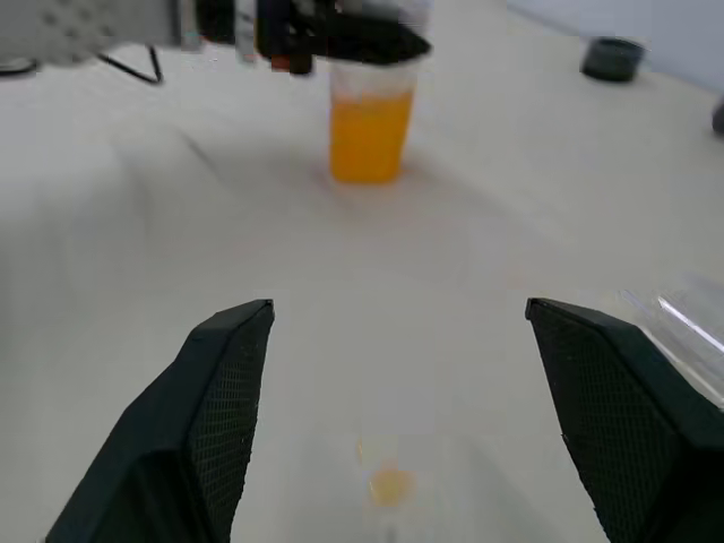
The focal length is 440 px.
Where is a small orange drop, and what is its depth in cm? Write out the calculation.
Position in the image: (388, 488)
Endpoints: (369, 487), (412, 487)
Size in pixels = 412 - 369 = 43 px
Actual size ≈ 1.8 cm
Distance from the camera = focal length · actual size / size in pixels = 440 · 1.8 / 43 = 18.4 cm
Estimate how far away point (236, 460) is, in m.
0.07
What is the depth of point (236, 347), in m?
0.08
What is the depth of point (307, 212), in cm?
31.8
